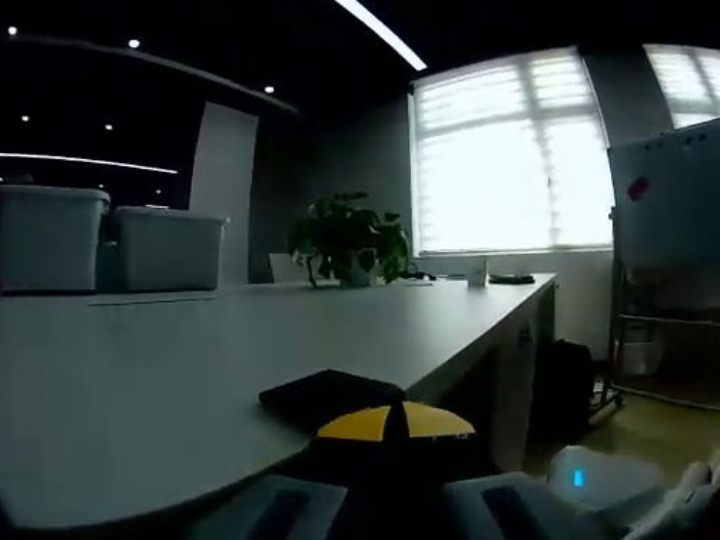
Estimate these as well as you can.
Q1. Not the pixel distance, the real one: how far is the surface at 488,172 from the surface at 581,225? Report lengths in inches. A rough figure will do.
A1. 34

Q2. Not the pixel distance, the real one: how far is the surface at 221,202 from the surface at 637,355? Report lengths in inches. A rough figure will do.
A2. 144

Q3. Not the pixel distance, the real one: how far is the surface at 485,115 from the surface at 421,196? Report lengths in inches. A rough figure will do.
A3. 37

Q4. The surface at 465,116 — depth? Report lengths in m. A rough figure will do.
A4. 2.31

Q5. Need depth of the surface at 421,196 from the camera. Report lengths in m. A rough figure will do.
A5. 2.61

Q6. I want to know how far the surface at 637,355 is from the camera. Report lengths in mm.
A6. 1081

